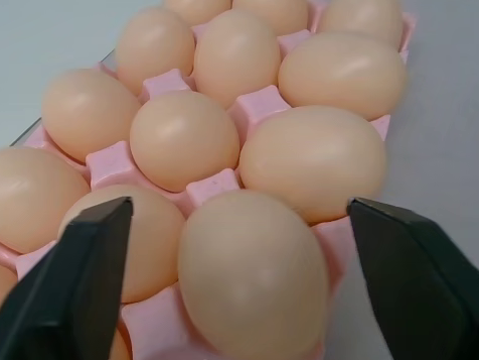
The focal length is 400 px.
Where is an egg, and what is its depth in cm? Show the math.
Pixel: (253, 269)
Endpoints: (179, 278), (326, 278)
Apparent size = 326 - 179 = 147 px
True size ≈ 4.0 cm
Depth = focal length · true size / apparent size = 400 · 4.0 / 147 = 10.9 cm
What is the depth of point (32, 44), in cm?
28.0
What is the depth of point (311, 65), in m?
0.15
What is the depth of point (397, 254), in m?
0.08
